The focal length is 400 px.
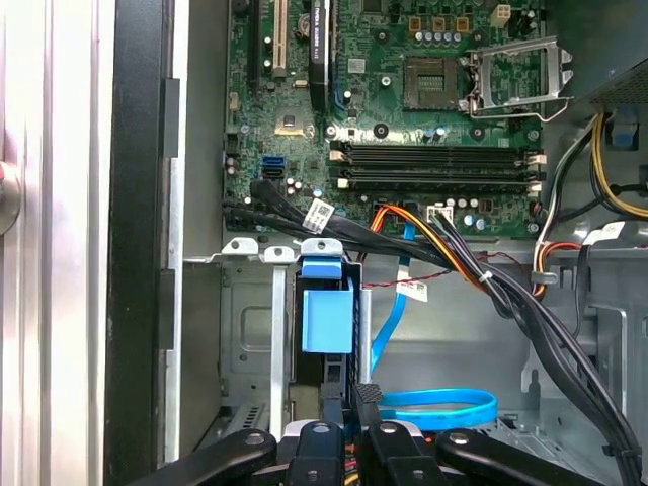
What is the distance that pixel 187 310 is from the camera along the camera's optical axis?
238mm

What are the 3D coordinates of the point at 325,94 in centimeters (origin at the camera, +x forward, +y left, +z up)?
(25.9, -0.3, 9.9)

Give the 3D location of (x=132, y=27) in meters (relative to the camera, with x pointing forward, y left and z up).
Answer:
(0.153, 0.073, 0.085)

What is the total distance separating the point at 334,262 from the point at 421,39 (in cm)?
23.2

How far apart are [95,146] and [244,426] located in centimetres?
25.4

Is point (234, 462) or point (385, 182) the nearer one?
point (234, 462)

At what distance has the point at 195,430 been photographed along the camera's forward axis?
0.241 meters

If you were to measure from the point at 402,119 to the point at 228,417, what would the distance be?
0.871 feet

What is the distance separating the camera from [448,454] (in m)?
0.105

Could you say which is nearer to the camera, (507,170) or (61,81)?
(507,170)

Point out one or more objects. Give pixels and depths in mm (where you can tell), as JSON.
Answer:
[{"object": "blue data cable", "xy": [446, 417]}, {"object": "disk", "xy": [326, 309], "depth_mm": 167}, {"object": "metal drive cage", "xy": [248, 343], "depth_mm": 322}]

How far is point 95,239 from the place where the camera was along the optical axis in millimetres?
329

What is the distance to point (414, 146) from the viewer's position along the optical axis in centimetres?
30.2

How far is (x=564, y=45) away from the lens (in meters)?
0.293

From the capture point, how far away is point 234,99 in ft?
1.009

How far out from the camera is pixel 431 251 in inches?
10.24

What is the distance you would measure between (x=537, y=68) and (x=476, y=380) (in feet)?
0.820

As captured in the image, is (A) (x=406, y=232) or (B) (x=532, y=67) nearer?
(A) (x=406, y=232)
